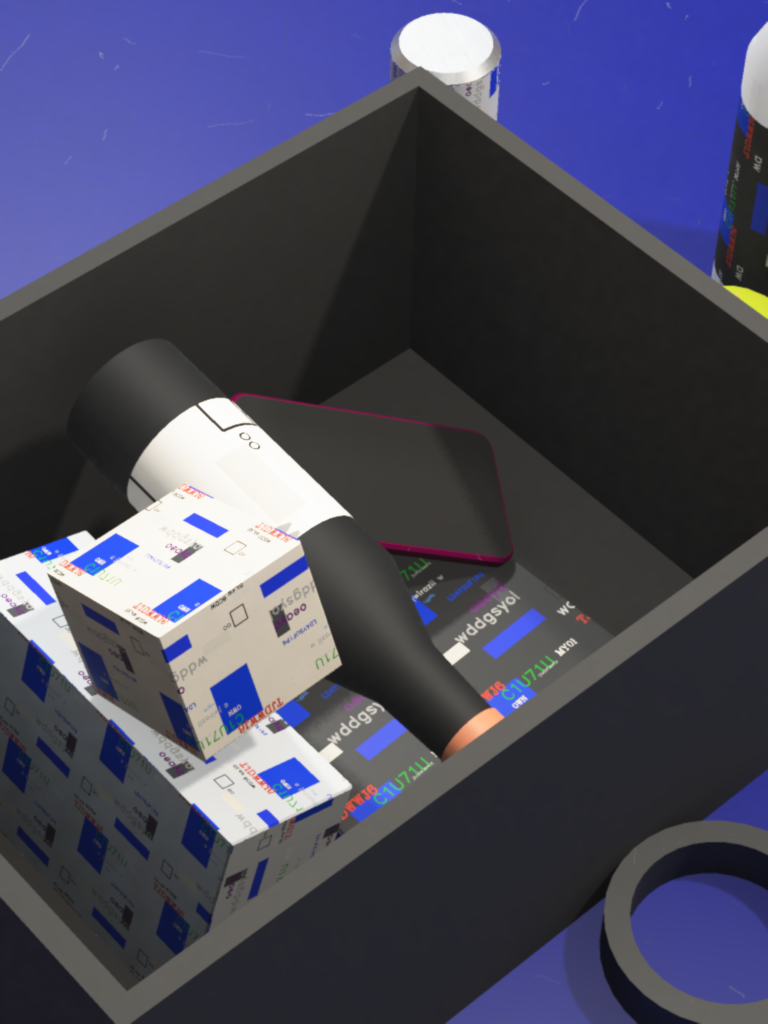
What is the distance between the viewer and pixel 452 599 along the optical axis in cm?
112.9

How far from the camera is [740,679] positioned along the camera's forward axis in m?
1.00

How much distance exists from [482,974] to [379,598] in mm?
157

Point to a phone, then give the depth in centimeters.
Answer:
(397, 477), 112.1 centimeters

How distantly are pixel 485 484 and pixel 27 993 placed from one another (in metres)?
0.37

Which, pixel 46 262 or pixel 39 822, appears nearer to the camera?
pixel 39 822

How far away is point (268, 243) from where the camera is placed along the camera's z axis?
1.12 metres

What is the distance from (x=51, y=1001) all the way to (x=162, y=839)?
0.10m

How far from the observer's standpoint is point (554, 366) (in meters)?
1.16

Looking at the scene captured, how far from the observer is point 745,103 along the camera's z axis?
1.19m

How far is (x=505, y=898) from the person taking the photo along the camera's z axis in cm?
97.2

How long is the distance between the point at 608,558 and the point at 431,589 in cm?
8.9

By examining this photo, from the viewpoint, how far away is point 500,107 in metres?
1.38

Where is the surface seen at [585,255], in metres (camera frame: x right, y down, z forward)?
(0.088, -0.111, 1.091)

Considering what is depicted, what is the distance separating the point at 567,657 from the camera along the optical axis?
1.11 metres

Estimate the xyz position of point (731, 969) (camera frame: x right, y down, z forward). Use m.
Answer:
(0.142, 0.187, 1.025)

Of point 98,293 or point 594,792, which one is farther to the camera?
point 98,293

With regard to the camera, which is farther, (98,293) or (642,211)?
(642,211)
